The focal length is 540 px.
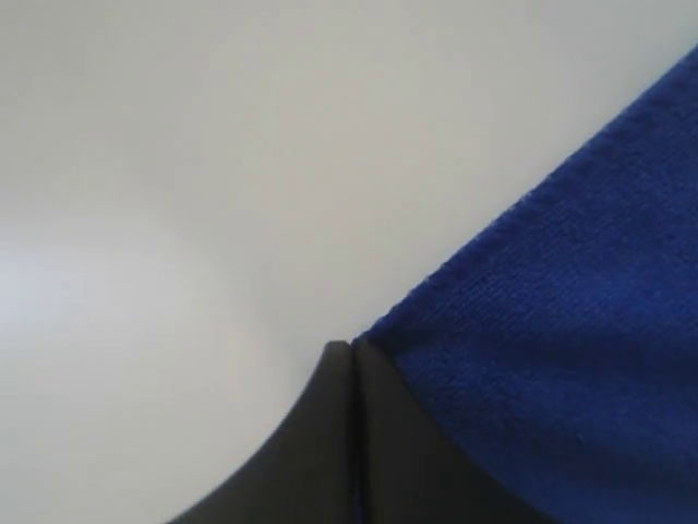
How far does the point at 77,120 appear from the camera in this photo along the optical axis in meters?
0.175

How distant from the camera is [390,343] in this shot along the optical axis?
0.132 metres

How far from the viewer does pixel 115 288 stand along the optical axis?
16.4 cm

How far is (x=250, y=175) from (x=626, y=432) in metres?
0.113

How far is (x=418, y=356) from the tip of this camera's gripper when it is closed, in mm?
19

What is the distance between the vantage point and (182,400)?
5.99 inches

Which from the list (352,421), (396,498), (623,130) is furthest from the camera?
(623,130)

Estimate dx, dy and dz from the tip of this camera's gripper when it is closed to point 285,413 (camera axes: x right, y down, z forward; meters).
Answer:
(-0.018, 0.014, 0.022)

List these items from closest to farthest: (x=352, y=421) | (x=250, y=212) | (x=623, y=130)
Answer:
1. (x=352, y=421)
2. (x=623, y=130)
3. (x=250, y=212)

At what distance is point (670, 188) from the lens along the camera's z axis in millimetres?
118

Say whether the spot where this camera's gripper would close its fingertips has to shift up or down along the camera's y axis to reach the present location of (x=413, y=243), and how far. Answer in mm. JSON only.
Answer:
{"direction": "up", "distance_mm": 30}

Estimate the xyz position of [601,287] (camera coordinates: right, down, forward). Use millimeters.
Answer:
(57, 11, 122)

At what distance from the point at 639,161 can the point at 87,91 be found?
6.36 inches

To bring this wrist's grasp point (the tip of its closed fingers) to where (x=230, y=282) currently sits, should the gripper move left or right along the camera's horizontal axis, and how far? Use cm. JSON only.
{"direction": "left", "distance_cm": 3.4}

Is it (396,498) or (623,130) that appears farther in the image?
(623,130)

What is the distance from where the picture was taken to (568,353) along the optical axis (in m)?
0.123

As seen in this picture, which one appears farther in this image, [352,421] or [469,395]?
[469,395]

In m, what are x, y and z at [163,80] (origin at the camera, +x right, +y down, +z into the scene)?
(-0.056, -0.048, 0.165)

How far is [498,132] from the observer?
12.9cm

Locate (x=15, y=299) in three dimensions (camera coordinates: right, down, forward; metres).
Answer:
(-0.108, 0.020, 0.177)

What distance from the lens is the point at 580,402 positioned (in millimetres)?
124

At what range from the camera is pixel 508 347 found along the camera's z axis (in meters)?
0.127

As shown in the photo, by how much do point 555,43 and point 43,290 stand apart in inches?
6.52

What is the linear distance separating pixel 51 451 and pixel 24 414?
0.052 ft

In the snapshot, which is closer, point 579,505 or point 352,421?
point 352,421

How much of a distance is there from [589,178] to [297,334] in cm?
8.1
